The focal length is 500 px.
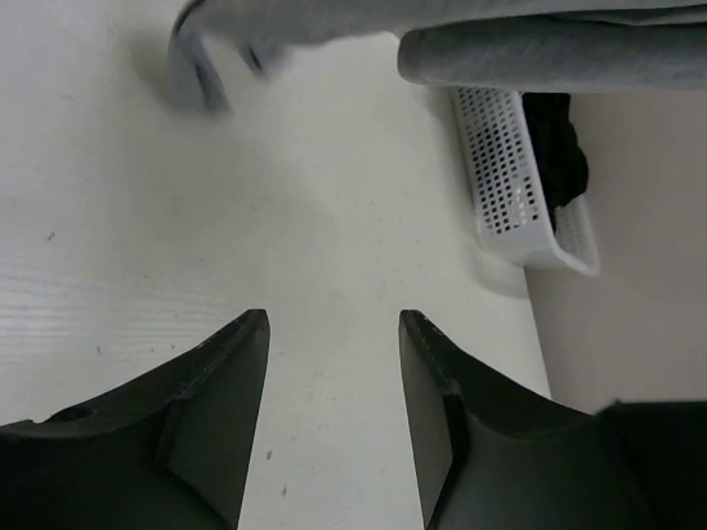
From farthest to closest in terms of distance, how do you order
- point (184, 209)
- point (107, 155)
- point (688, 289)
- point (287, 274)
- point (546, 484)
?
point (688, 289), point (287, 274), point (184, 209), point (107, 155), point (546, 484)

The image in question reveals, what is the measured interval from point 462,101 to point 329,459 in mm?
566

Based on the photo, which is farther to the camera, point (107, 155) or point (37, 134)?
point (107, 155)

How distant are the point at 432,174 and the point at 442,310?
18.0 centimetres

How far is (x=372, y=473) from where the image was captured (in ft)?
1.334

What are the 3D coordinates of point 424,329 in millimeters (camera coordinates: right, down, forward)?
(17, 15, 121)

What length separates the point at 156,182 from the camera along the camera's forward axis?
318mm

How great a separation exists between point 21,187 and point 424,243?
40.9cm

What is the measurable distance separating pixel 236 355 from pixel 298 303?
276mm

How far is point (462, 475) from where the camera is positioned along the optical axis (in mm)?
71

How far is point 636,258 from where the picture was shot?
0.771m

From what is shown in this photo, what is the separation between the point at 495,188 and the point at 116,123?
20.15 inches

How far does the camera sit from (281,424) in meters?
0.346

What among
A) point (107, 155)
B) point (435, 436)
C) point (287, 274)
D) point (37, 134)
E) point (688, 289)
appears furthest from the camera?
point (688, 289)

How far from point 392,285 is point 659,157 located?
0.542 m

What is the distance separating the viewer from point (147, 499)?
0.065 metres

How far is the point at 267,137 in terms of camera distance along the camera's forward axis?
0.413 meters

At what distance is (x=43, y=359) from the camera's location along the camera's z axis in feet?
0.792

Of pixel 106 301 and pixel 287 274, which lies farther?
pixel 287 274

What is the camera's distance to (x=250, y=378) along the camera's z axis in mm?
129

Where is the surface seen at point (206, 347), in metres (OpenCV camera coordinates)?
(-0.032, 0.018, 0.110)

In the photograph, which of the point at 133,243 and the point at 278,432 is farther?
the point at 278,432

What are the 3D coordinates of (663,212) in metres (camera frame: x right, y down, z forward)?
(0.468, -0.080, 0.756)
